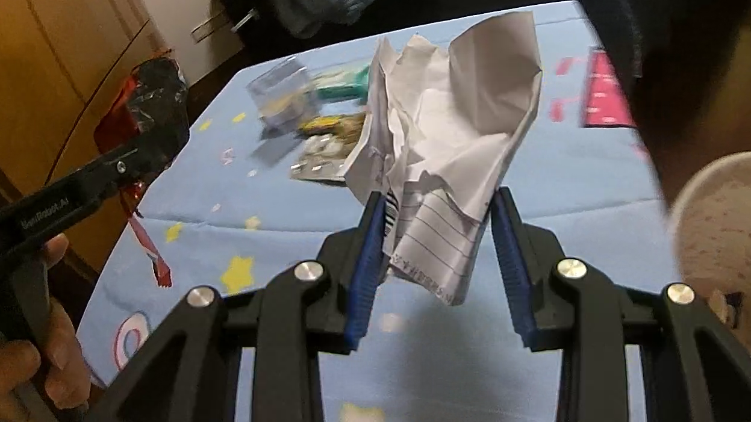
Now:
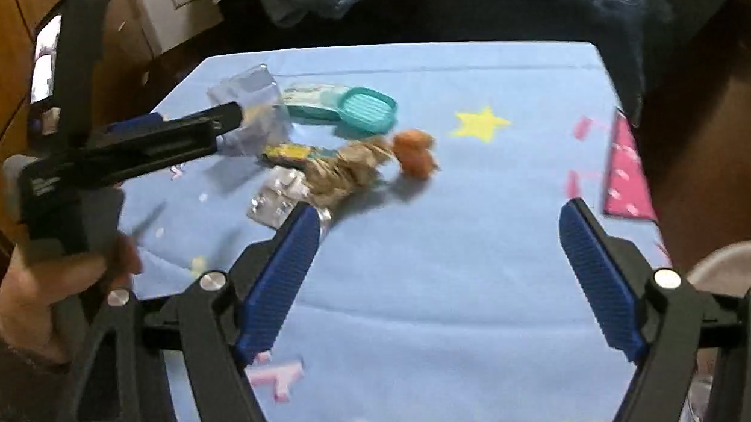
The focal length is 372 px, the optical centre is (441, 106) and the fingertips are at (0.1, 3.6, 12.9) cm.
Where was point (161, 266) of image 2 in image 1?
[220, 232]
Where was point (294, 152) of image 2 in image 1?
[326, 121]
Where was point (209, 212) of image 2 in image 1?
[258, 182]
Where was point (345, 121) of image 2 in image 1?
[364, 92]
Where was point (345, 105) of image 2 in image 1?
[363, 80]
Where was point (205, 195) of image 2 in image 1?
[253, 171]
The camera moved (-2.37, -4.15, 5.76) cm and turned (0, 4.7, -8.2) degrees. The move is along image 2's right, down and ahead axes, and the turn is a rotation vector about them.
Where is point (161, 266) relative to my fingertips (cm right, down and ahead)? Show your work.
In image 1: (220, 232)
Lens distortion: too large to triangulate
Depth by eye ≈ 21.2 cm
Right of the camera ≈ -22.3 cm
Down from the camera ≈ 12.8 cm
From the fingertips = (right, down, depth) - fingertips = (-22.3, 12.8, 21.2) - (0.1, 3.6, 12.9) = (-22.4, 9.2, 8.3) cm
Would the fingertips close on that exact spot? no
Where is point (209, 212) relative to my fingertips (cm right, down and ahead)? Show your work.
In image 1: (258, 182)
Lens distortion: too large to triangulate
Depth by eye ≈ 25.8 cm
Right of the camera ≈ -19.4 cm
Down from the camera ≈ 8.9 cm
From the fingertips = (right, down, depth) - fingertips = (-19.4, 8.9, 25.8) - (0.1, 3.6, 12.9) = (-19.5, 5.3, 12.9) cm
Would the fingertips close on that exact spot? no
